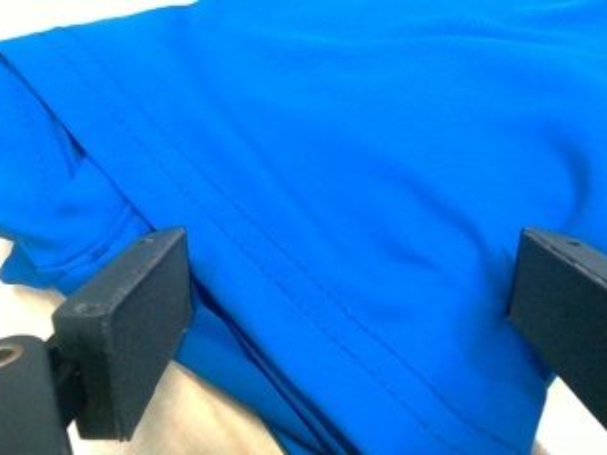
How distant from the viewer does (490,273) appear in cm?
9.9

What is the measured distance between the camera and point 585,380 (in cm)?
7.1

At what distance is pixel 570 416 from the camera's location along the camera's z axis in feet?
0.280

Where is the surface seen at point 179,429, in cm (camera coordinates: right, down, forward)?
(-2.8, 4.5, 9.3)

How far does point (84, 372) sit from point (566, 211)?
4.78 inches

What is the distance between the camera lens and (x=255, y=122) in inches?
5.13

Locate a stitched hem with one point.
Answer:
(312, 275)

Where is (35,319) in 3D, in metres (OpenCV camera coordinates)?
(-0.057, 0.020, 0.089)

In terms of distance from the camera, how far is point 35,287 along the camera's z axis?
0.092 m

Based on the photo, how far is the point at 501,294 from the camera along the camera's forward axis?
9.6 cm

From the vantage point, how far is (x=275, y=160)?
0.398 ft

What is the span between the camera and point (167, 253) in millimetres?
81
